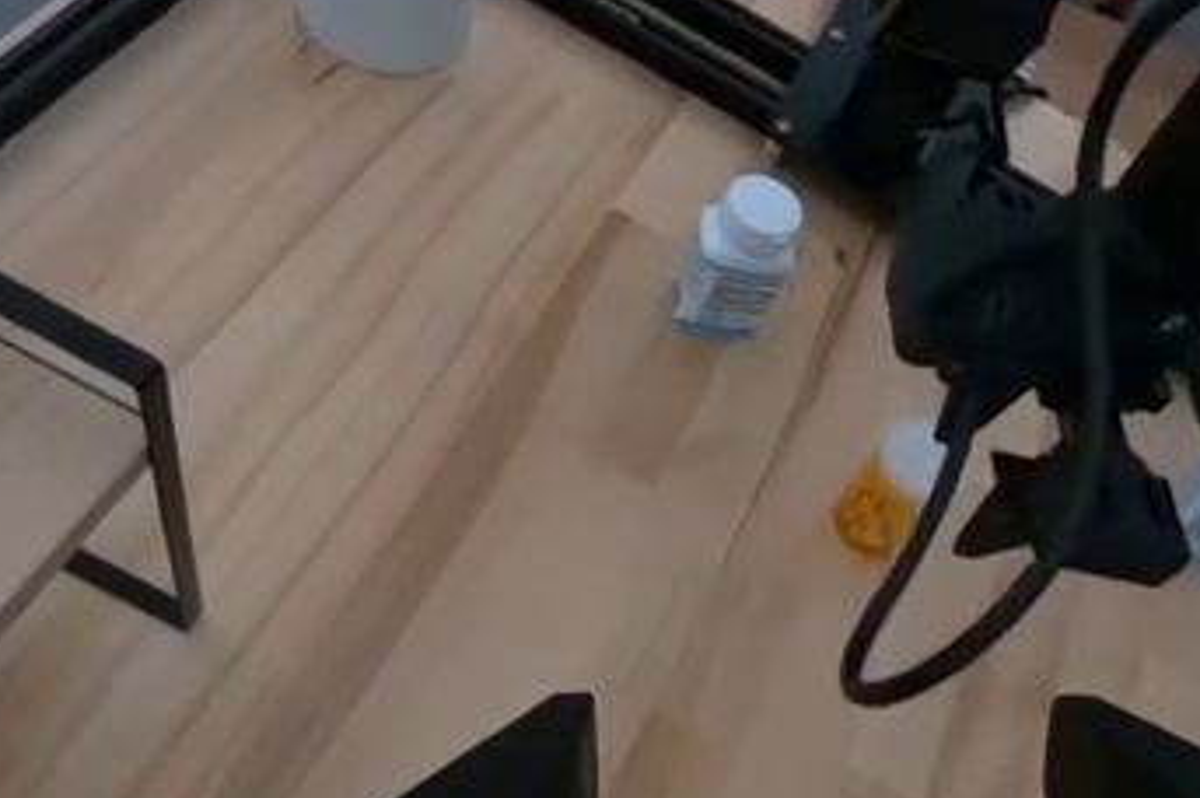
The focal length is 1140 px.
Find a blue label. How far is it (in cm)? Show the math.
Position in the image: (732, 292)
Edge pixels: (680, 279), (766, 318)
Span in the image = √((766 - 680)² + (318 - 279)²) = 94 px
Physical span ≈ 5.0 cm
Distance from the camera = focal length · physical span / span in the image = 1140 · 5.0 / 94 = 60.6 cm
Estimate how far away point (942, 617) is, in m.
0.58
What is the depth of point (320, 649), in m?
0.47
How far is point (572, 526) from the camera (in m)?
0.53
